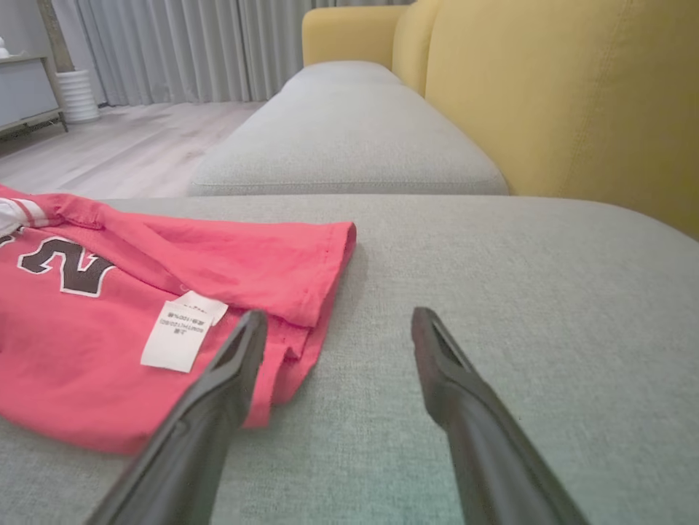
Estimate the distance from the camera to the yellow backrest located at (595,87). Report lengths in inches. Approximately 18.7 inches.
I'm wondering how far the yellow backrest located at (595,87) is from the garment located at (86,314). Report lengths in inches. Approximately 23.6 inches.
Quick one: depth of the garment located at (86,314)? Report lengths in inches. Approximately 7.9 inches.
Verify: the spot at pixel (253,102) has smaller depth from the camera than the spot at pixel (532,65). No.
